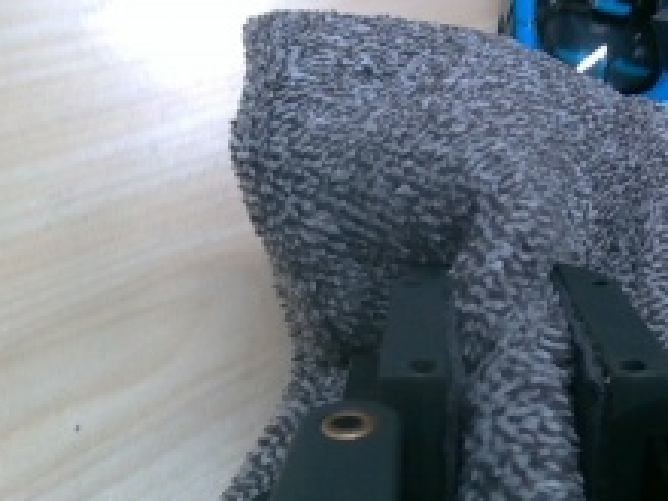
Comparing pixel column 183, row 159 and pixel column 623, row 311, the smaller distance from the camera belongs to pixel column 623, row 311.
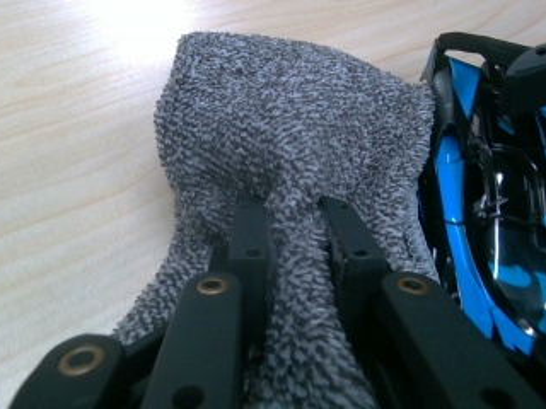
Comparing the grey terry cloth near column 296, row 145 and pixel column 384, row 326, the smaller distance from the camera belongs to pixel column 384, row 326.
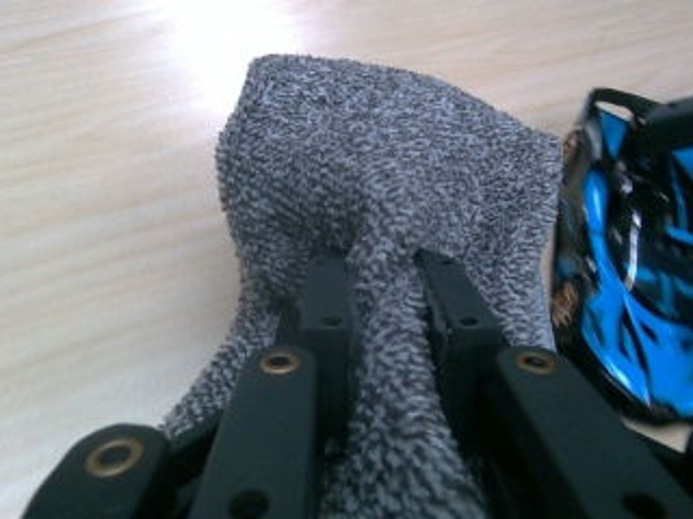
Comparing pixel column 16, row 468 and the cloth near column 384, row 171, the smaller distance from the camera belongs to the cloth near column 384, row 171.
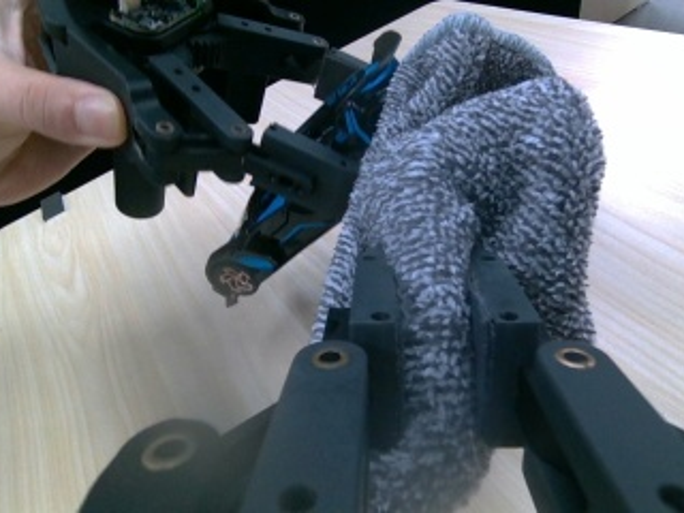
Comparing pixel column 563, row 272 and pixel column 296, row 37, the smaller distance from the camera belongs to pixel column 563, row 272.
